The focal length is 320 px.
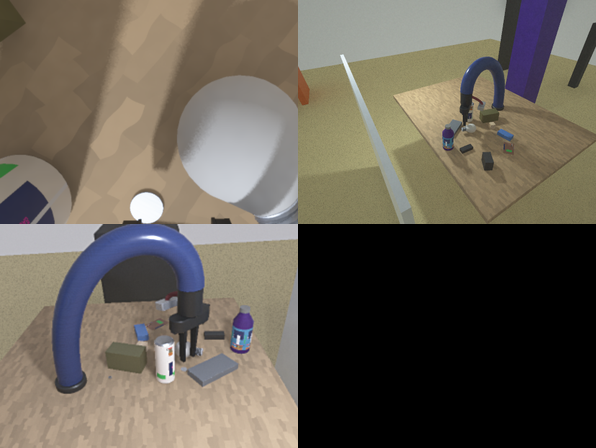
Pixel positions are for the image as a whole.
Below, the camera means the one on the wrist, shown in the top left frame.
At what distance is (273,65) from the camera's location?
0.161m

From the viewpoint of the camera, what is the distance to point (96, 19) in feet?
0.545

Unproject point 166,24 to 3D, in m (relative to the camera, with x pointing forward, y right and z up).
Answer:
(0.163, 0.009, 0.045)

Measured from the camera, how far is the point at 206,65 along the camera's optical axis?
0.541 ft

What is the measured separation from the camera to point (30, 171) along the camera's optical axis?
0.163 m

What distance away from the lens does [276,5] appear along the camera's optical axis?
155mm

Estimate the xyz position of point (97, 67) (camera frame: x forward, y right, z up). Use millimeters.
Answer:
(171, -27, 24)

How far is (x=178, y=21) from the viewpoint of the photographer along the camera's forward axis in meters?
0.162

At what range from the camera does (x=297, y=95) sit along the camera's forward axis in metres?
0.163

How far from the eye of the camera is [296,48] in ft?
0.519

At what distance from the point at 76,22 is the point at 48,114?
5.2 cm

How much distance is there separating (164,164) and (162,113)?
0.096 ft
